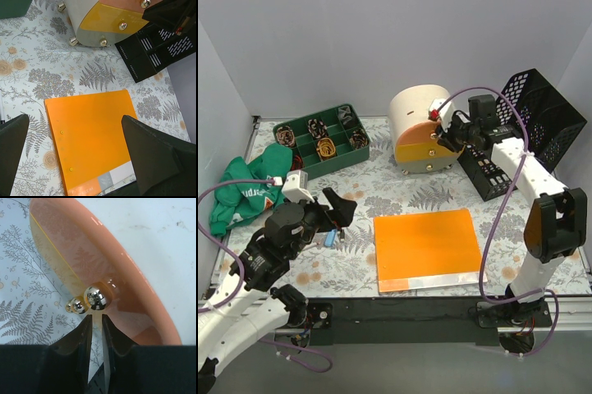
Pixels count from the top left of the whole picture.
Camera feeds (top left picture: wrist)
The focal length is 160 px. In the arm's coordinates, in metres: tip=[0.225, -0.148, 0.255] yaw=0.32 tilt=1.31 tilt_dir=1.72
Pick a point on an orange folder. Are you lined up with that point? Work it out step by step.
Orange folder: at (92, 131)
Spot straight below the gripper: (16, 143)
Offset right in the picture ~ 0.187 m
Offset up in the picture ~ 0.044 m
Picture right, in the arm's axes = (cos(yaw), sin(yaw)) = (cos(0.32), sin(0.32)) = (0.949, 0.315)
Picture up, in the arm's axes = (-sin(yaw), cos(yaw)) = (-0.315, 0.949)
Move = offset right * picture right + offset up * picture up = 0.187 * (0.949, 0.315) + 0.044 * (-0.315, 0.949) = (0.164, 0.101) m
Goal = tip + move = (0.225, -0.148) + (0.164, 0.101) = (0.389, -0.047) m
Distance to move = sqrt(0.164**2 + 0.101**2) = 0.193 m
Lined up (within 0.02 m)? 0.193 >= 0.02, so no
